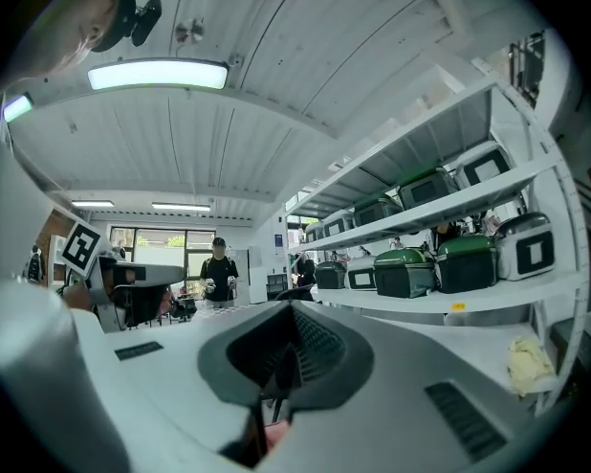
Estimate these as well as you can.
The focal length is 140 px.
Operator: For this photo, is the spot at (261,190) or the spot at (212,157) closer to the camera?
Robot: spot at (212,157)
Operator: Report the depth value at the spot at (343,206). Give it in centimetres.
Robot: 153
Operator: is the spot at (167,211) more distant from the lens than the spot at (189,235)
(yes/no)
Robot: No
